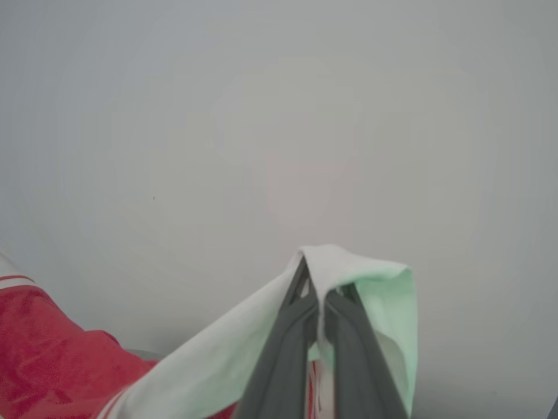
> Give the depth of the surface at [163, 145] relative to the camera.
554 millimeters
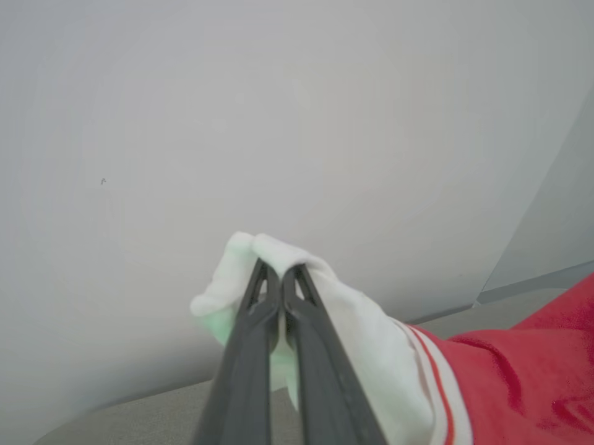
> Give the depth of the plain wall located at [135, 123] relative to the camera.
324 millimeters
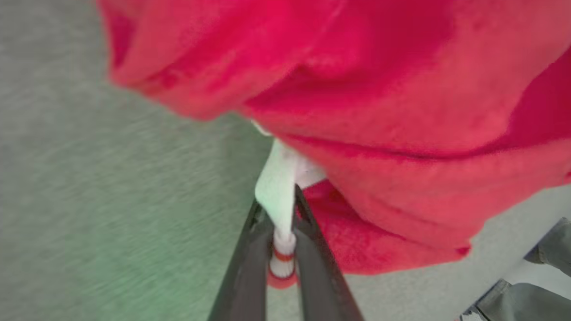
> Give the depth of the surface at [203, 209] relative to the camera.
103 millimeters
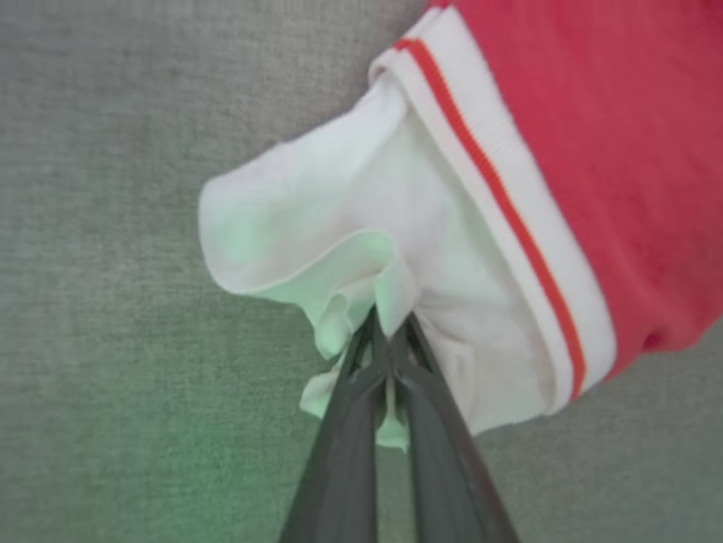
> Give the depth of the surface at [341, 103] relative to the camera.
93 millimeters
